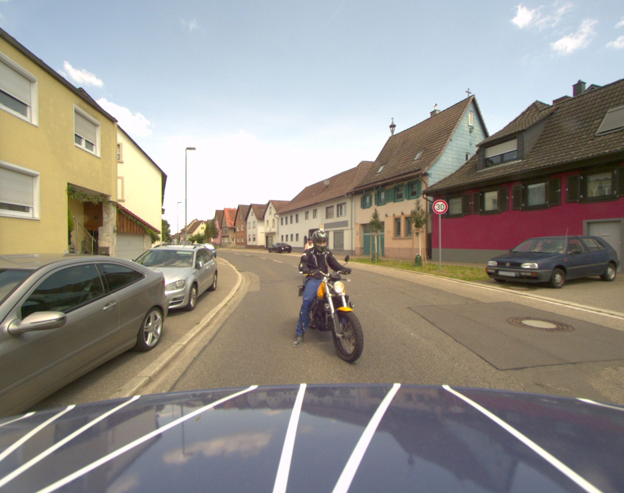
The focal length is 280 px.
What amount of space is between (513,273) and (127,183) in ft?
78.4

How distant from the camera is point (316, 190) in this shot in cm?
3755

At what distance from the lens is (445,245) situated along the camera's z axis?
17.4 metres

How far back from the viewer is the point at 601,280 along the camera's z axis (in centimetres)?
860

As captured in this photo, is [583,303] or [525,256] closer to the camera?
[583,303]

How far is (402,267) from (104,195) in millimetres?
14343

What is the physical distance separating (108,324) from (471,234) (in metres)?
17.1

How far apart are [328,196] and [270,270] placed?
16844 millimetres

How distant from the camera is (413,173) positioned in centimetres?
1936

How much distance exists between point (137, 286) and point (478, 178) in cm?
1651

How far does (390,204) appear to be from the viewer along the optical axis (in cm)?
2220

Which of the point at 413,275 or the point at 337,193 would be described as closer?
the point at 413,275

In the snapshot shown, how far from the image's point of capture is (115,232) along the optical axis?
12.2 meters

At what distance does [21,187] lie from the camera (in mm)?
7503

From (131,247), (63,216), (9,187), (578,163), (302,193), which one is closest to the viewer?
(9,187)

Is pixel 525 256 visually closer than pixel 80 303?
No

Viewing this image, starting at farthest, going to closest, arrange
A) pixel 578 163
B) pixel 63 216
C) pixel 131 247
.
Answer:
pixel 131 247, pixel 578 163, pixel 63 216

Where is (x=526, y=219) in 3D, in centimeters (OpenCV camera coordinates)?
(1006, -126, 1334)

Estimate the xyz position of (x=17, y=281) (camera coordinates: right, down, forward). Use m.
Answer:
(-2.75, 0.32, 2.51)

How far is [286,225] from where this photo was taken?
4332 centimetres

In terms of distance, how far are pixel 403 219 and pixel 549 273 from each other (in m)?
13.5

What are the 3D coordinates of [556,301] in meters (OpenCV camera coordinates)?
(5.88, 1.31, 6.87)

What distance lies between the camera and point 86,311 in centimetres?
298
